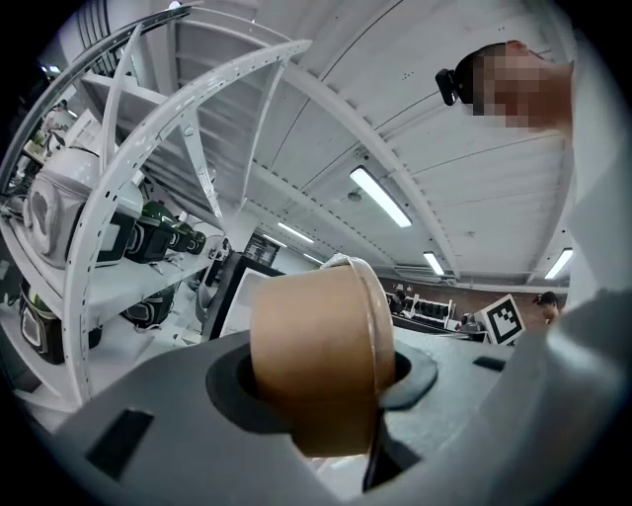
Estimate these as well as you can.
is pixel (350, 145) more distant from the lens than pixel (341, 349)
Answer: Yes
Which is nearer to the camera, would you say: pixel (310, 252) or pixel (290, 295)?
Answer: Pixel (290, 295)
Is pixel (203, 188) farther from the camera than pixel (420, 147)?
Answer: No
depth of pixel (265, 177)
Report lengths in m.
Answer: Approx. 2.67 m
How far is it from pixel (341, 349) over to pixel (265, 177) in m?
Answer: Approx. 3.18 m
